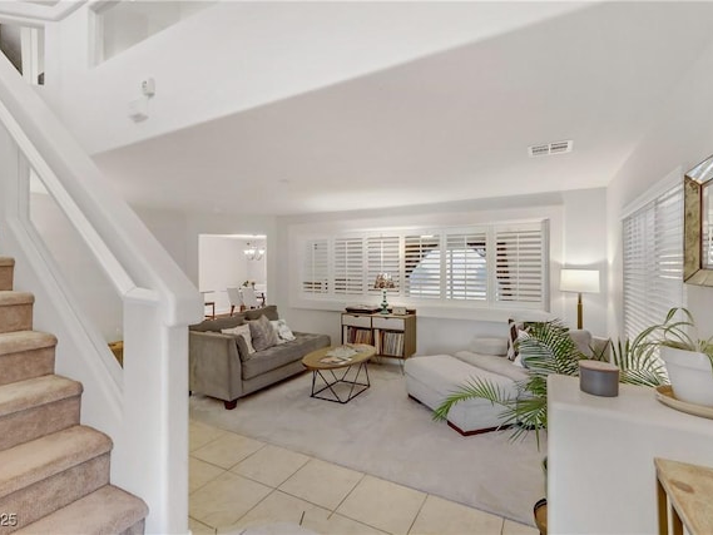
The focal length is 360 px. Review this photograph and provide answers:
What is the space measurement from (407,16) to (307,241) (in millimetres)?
4774

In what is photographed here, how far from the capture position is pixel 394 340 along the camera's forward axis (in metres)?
5.04

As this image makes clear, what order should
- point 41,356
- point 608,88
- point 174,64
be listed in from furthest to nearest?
point 174,64
point 608,88
point 41,356

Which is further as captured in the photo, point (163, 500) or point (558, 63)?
point (558, 63)

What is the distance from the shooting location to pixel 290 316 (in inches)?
248

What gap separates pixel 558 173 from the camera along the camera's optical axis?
3.44m

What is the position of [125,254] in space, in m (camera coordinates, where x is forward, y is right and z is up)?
(1.15, -0.76, 0.04)

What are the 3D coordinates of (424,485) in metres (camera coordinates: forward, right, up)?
(2.37, 0.45, -1.45)

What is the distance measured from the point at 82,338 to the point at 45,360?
0.69 ft

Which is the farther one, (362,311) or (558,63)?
(362,311)

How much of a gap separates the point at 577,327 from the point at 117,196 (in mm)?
4473

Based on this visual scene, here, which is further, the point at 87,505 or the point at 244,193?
the point at 244,193

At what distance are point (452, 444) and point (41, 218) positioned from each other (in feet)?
16.3

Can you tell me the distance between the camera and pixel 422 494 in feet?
7.51

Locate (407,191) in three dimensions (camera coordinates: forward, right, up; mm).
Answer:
(4151, 592, 888)

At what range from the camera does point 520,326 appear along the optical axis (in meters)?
4.03

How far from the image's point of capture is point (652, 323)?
235 cm

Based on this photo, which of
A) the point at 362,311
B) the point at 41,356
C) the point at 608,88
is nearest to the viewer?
the point at 41,356

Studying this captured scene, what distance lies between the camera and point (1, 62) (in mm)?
1640

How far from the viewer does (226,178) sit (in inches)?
137

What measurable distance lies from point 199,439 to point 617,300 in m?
3.98

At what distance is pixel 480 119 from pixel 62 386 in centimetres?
240

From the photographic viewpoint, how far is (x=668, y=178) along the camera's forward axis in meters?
1.93
